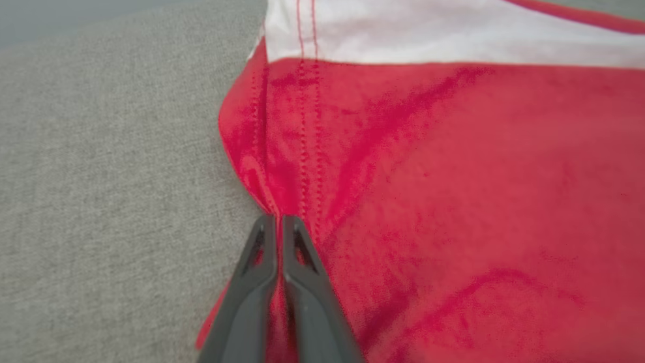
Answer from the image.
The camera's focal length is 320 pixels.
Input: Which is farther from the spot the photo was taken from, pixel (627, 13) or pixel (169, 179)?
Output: Checking pixel (627, 13) against pixel (169, 179), the farther from the camera turns out to be pixel (627, 13).
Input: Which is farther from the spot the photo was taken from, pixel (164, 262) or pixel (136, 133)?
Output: Checking pixel (164, 262) against pixel (136, 133), the farther from the camera turns out to be pixel (136, 133).
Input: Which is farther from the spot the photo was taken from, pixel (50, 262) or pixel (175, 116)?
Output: Checking pixel (50, 262) against pixel (175, 116), the farther from the camera turns out to be pixel (175, 116).
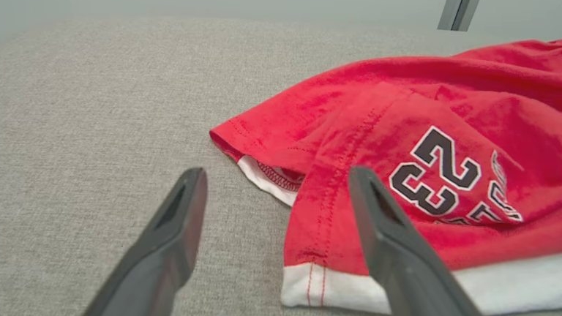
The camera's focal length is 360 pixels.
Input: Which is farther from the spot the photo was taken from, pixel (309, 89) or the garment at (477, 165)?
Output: Checking pixel (309, 89) against the garment at (477, 165), the farther from the camera turns out to be pixel (309, 89).
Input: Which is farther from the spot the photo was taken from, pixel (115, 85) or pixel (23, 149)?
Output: Checking pixel (115, 85) against pixel (23, 149), the farther from the camera turns out to be pixel (115, 85).
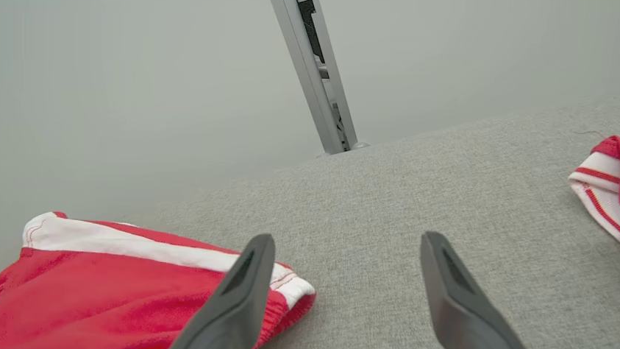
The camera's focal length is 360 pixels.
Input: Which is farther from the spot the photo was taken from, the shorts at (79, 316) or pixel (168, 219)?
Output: Checking the shorts at (79, 316) against pixel (168, 219), the farther from the camera turns out to be pixel (168, 219).
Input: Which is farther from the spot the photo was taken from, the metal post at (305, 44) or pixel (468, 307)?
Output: Checking the metal post at (305, 44) against pixel (468, 307), the farther from the camera turns out to be the metal post at (305, 44).
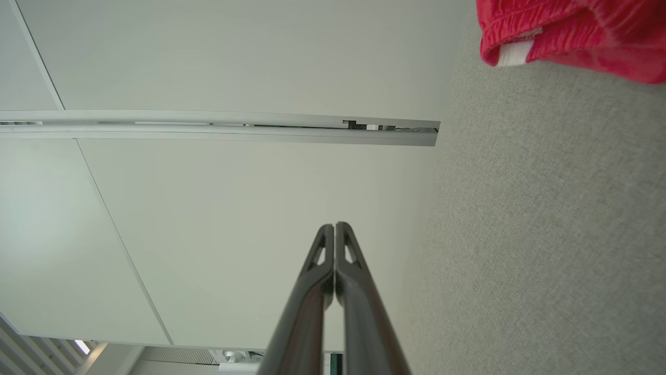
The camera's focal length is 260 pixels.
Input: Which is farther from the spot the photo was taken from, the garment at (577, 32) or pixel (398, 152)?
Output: Checking the garment at (577, 32) against pixel (398, 152), the farther from the camera turns out to be pixel (398, 152).
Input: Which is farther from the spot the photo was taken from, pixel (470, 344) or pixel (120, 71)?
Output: Checking pixel (470, 344) against pixel (120, 71), the farther from the camera turns out to be pixel (120, 71).
